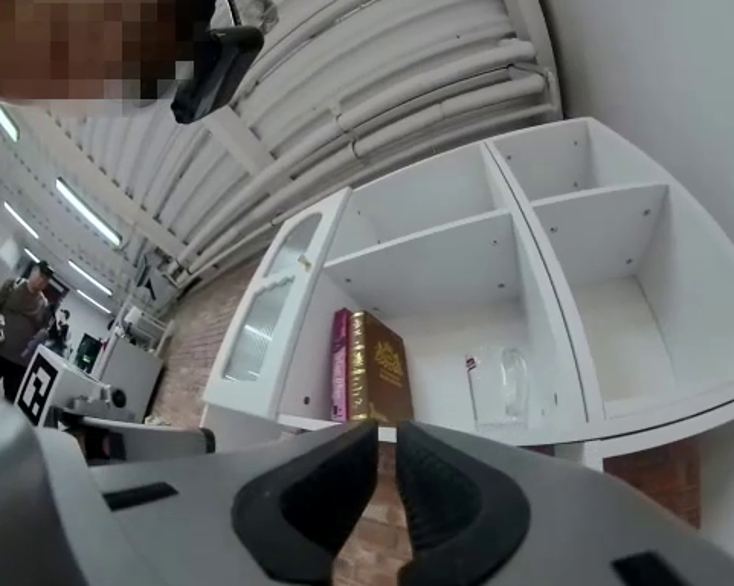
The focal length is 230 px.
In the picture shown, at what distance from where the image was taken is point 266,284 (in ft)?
1.961

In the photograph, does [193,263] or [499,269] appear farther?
[193,263]

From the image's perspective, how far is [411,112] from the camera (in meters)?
1.015

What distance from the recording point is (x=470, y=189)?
599 millimetres

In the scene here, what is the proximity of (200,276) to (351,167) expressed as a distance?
2.605 m

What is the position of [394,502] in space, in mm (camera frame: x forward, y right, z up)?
(413, 55, -485)

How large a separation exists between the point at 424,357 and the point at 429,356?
12 mm

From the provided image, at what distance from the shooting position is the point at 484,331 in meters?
0.473

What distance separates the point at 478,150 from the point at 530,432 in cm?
63.0

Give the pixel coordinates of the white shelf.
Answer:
(688, 396)

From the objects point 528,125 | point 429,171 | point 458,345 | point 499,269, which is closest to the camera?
point 499,269

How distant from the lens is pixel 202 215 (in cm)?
225.1

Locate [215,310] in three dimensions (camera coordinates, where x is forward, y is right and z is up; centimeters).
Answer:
(179.8, -129.2, -13.5)

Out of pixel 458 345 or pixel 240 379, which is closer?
pixel 240 379

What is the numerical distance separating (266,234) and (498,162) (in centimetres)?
180.3

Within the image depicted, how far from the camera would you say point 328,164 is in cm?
124.2

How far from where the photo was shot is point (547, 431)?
5.93 inches

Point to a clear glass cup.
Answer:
(507, 386)

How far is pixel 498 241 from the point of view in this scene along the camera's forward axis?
0.368 m
